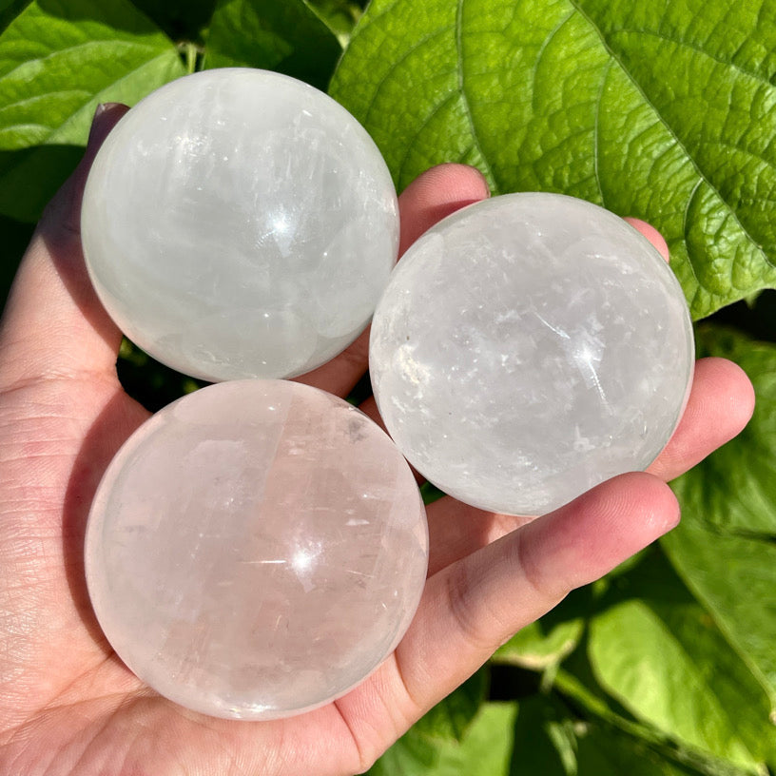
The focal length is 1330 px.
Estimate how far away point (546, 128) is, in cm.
24.4
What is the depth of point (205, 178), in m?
0.22
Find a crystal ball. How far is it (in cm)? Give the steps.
Location: (257, 548)
Edge pixels: (114, 648), (397, 451)
Span in pixels = √((397 - 114)² + (648 - 451)²) = 345 px
Actual span ≈ 5.6 cm
Distance from the camera = focal length · actual span / span in pixels = 1330 · 5.6 / 345 = 21.6 cm
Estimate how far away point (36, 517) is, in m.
0.24
